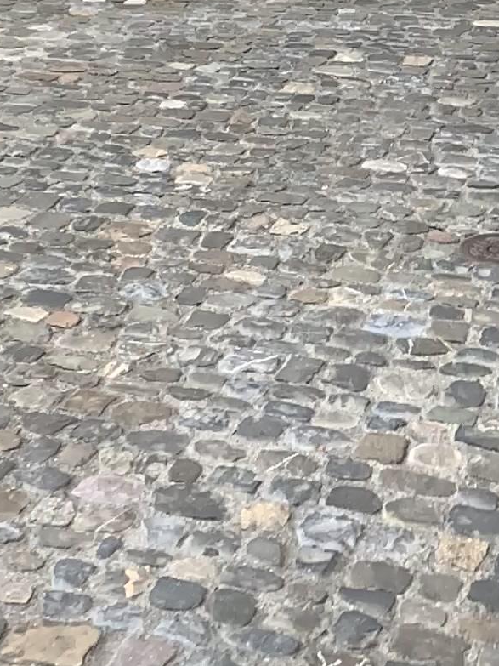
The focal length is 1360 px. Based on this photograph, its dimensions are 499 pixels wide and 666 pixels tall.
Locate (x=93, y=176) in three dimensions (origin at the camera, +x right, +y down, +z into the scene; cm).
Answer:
(-46, -46, 397)

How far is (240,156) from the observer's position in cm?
405

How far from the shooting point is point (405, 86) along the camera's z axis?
4560mm

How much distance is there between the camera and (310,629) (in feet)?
7.41

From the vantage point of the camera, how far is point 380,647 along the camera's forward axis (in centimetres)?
221

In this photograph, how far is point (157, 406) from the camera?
2871 millimetres

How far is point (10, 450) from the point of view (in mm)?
2756

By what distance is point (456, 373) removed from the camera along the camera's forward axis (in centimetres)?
293

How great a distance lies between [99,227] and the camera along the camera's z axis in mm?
3657

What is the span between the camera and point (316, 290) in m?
3.29
